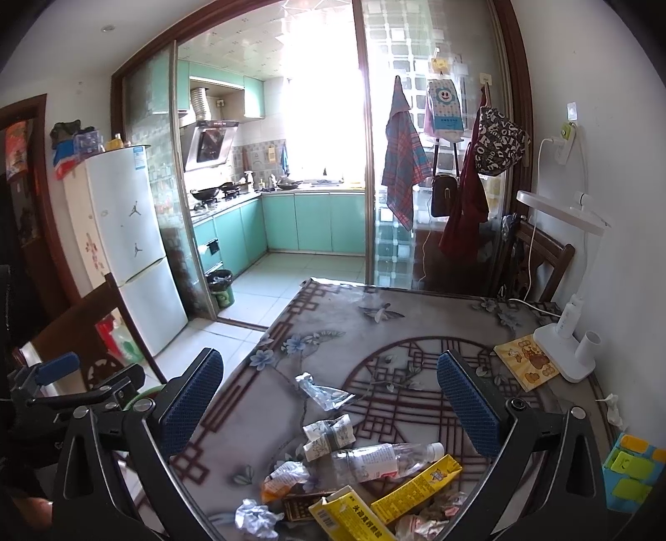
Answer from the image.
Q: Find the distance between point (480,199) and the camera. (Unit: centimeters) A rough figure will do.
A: 89 cm
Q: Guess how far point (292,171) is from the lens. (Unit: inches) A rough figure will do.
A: 126 in
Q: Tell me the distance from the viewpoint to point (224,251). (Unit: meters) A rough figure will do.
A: 2.38 m
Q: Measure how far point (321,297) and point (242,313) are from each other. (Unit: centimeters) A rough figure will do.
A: 146 cm
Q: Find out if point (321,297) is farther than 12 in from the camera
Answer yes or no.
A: Yes
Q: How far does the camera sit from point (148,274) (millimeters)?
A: 1472 mm
